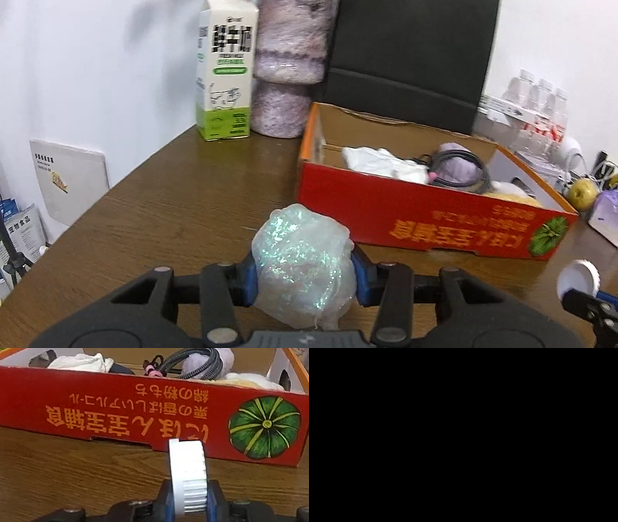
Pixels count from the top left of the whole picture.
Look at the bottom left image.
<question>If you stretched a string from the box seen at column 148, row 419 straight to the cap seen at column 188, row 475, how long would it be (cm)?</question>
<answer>Measured point to point, the box seen at column 148, row 419 and the cap seen at column 188, row 475 are 14.0 cm apart.</answer>
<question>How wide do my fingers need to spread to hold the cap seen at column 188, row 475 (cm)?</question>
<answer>The cap seen at column 188, row 475 measures 1.5 cm across.</answer>
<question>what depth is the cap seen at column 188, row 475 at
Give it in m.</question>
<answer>The range from the camera to the cap seen at column 188, row 475 is 0.128 m.</answer>
